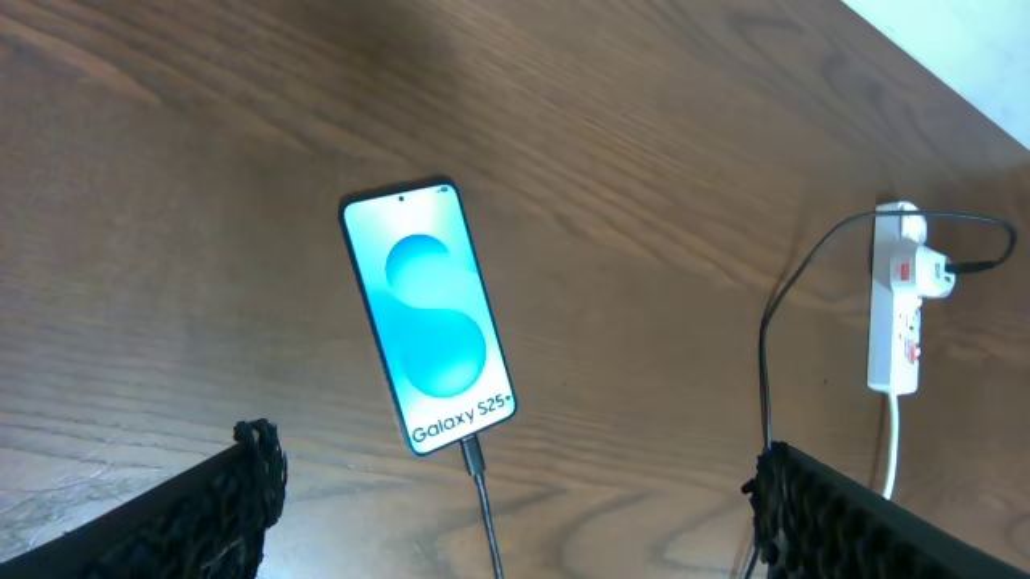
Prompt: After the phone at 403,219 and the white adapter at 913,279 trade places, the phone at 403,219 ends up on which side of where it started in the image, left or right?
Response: Right.

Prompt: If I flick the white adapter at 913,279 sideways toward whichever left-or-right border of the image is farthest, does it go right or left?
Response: Left.

